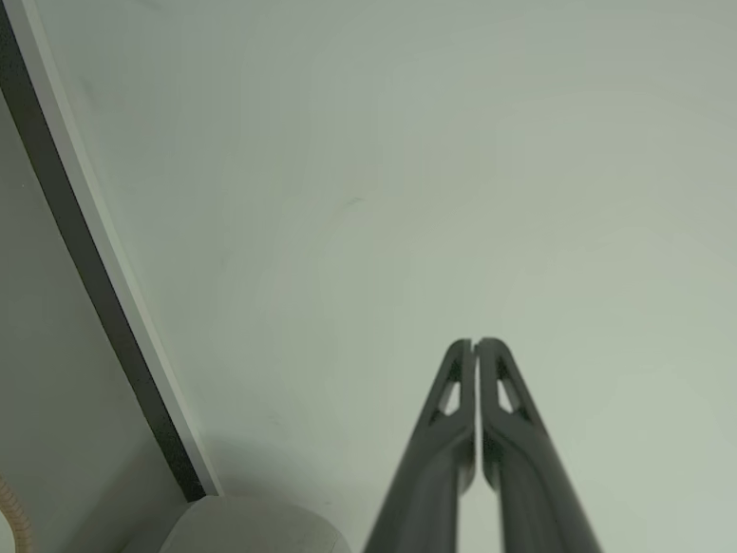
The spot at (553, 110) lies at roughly 48.8 cm from the camera.
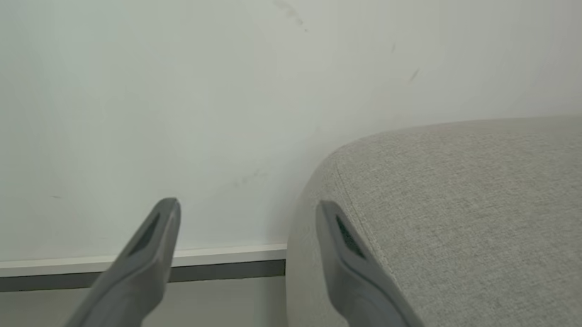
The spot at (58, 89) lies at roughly 41.2 cm from the camera.
